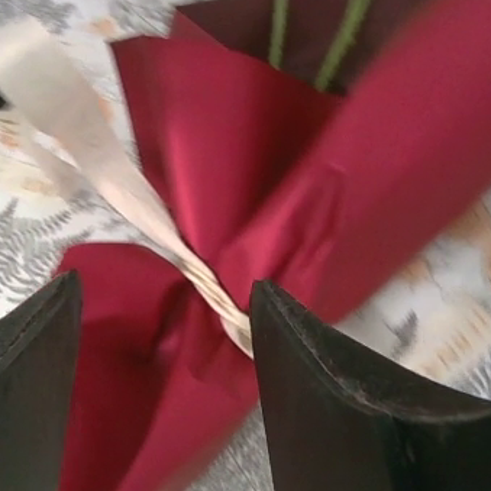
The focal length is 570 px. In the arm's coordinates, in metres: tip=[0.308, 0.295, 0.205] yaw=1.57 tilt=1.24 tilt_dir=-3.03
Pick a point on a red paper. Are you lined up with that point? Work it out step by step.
Red paper: pixel (301, 196)
Spot straight below the gripper: (271, 363)
Offset right in the image ≈ 0.029 m
Offset up in the image ≈ 0.066 m
Image right, in the arm's axes = (cos(yaw), sin(yaw)) = (cos(1.57), sin(1.57)) = (0.001, 1.000)
Image up, in the arm's axes = (-sin(yaw), cos(yaw)) = (-1.000, 0.001)
Move = offset right × image right + offset up × image up = 0.029 × (0.001, 1.000) + 0.066 × (-1.000, 0.001) = (-0.066, 0.029) m
Goal = tip + move = (0.308, 0.295) + (-0.066, 0.029) = (0.242, 0.324) m
Length of the move = √((-0.066)² + 0.029²) = 0.072 m
Lined up (within 0.02 m)? 0.072 ≥ 0.02, so no
